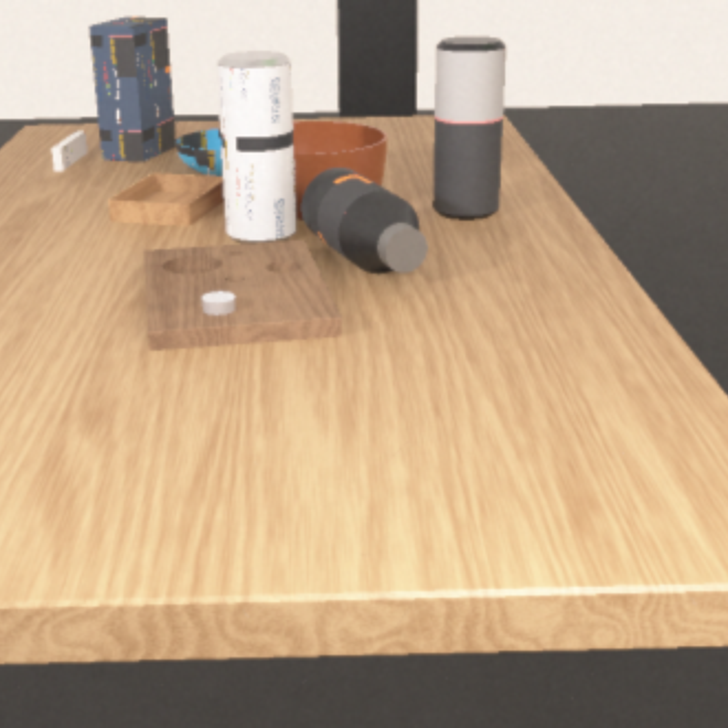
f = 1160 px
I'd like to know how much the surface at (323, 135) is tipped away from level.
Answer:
86 degrees.
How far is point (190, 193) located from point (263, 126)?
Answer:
191 mm.
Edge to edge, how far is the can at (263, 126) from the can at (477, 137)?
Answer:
118 mm.
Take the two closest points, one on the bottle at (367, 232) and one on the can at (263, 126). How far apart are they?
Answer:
13 mm.
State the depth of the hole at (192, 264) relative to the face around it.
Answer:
9 mm.
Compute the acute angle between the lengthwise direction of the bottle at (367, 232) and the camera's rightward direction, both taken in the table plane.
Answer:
67 degrees.
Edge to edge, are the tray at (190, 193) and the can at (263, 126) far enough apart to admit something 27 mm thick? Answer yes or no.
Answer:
Yes.
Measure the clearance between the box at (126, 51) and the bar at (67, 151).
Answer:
25 mm.
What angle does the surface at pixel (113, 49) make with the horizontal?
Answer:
90 degrees.
